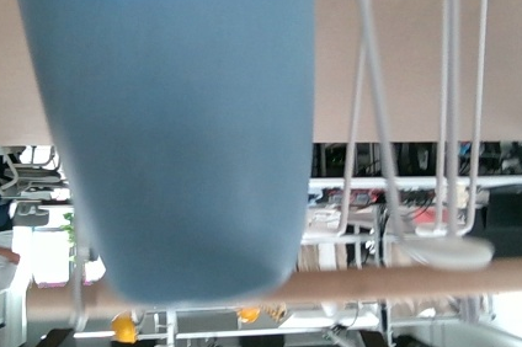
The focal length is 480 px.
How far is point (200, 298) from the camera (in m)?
0.13
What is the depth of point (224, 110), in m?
0.12
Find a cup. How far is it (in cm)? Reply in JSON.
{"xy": [170, 87], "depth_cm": 11.5}
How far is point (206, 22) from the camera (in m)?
0.11
